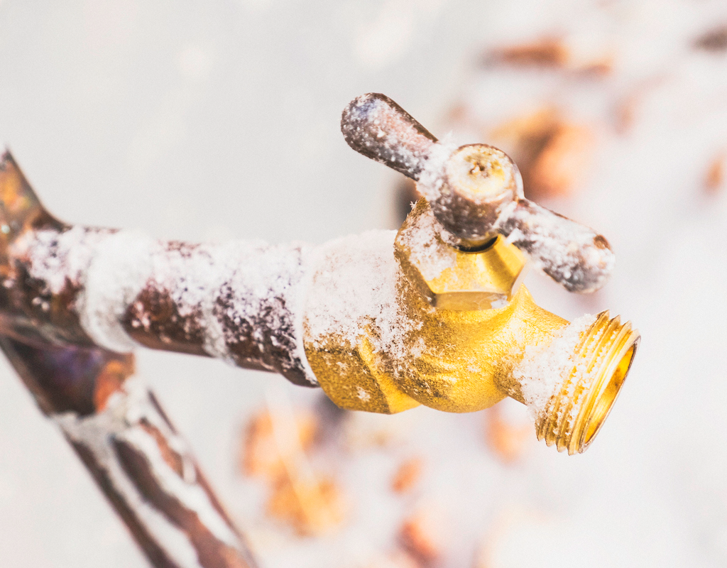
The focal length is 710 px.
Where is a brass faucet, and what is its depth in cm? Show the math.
Location: (476, 295)
Endpoints: (354, 99), (575, 451)
Apparent size = √((575 - 354)² + (451 - 99)²) = 416 px
Actual size ≈ 8.0 cm
Distance = focal length × actual size / apparent size = 710 × 8.0 / 416 = 13.7 cm
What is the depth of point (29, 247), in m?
0.18
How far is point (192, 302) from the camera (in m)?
0.17
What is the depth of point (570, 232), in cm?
11.7
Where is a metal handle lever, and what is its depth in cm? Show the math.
Location: (476, 193)
Endpoints: (345, 108), (607, 278)
Apparent size = √((607 - 345)² + (278 - 108)²) = 312 px
Actual size ≈ 5.3 cm
Distance = focal length × actual size / apparent size = 710 × 5.3 / 312 = 12.1 cm
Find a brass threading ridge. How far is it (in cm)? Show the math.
Location: (589, 385)
Endpoints: (557, 449), (620, 320)
Apparent size = √((620 - 557)² + (449 - 320)²) = 144 px
Actual size ≈ 2.8 cm
Distance = focal length × actual size / apparent size = 710 × 2.8 / 144 = 13.8 cm
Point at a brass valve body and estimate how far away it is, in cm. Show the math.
Location: (473, 346)
Endpoints: (307, 336), (627, 368)
Apparent size = √((627 - 307)² + (368 - 336)²) = 322 px
Actual size ≈ 6.5 cm
Distance = focal length × actual size / apparent size = 710 × 6.5 / 322 = 14.3 cm
